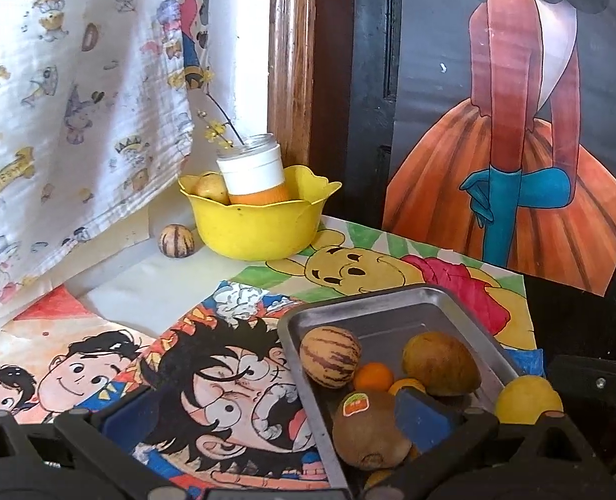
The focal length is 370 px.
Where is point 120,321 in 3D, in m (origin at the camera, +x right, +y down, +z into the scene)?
(-0.204, 0.074, 0.360)

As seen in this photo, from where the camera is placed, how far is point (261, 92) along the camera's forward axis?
0.590 metres

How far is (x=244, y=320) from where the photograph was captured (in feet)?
1.247

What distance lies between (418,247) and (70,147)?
0.503 meters

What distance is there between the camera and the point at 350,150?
802 mm

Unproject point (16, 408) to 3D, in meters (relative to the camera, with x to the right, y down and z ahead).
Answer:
(-0.252, 0.130, 0.223)

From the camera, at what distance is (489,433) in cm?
7.7

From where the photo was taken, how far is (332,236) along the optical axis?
0.588 meters

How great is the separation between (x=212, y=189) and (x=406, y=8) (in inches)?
22.19

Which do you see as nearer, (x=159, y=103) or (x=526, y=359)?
(x=526, y=359)

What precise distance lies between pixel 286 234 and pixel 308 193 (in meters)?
0.132

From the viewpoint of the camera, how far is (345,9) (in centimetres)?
62.8

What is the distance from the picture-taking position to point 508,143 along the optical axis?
66.7 centimetres

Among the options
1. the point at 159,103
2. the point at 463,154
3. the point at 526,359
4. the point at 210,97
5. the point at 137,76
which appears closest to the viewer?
the point at 526,359

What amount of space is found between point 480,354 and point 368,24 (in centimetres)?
67.8

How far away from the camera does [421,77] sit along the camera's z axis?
2.241ft

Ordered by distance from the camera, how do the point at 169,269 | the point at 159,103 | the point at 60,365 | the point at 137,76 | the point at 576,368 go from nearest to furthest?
the point at 576,368, the point at 60,365, the point at 137,76, the point at 159,103, the point at 169,269

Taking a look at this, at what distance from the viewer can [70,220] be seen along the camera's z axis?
13.56 inches

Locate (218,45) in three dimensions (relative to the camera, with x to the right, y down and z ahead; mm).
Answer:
(-137, -343, 532)

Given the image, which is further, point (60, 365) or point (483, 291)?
point (483, 291)

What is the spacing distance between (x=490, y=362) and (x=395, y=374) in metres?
0.100

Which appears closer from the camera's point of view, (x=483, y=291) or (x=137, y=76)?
(x=137, y=76)

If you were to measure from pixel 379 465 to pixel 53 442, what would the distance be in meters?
0.198
